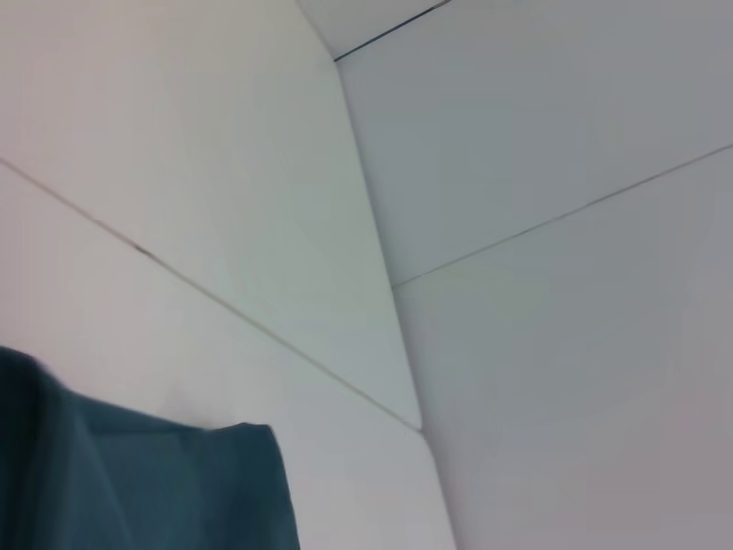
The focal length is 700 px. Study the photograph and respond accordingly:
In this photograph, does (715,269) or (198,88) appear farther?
(715,269)

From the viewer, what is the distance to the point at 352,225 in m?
0.780

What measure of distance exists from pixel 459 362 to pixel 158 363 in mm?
483

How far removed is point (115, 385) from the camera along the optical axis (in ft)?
1.021

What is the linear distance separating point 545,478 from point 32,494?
56.1cm

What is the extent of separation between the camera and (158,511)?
30.0cm

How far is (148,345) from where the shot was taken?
0.346 metres

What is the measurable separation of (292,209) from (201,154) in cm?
14.4

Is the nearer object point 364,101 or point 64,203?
point 64,203

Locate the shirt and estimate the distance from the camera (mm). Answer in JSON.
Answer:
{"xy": [138, 481], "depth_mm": 296}

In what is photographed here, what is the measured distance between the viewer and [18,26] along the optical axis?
0.346 m

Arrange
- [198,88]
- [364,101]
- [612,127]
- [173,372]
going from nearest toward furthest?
[173,372] < [198,88] < [612,127] < [364,101]

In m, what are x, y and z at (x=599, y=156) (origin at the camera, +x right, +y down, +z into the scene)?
(0.266, -0.137, 0.777)

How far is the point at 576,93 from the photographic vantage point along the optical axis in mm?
812

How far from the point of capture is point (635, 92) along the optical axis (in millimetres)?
779

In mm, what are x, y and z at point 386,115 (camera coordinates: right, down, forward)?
(37, -220, 934)

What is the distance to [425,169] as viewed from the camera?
34.63 inches

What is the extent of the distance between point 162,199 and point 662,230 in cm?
52.8
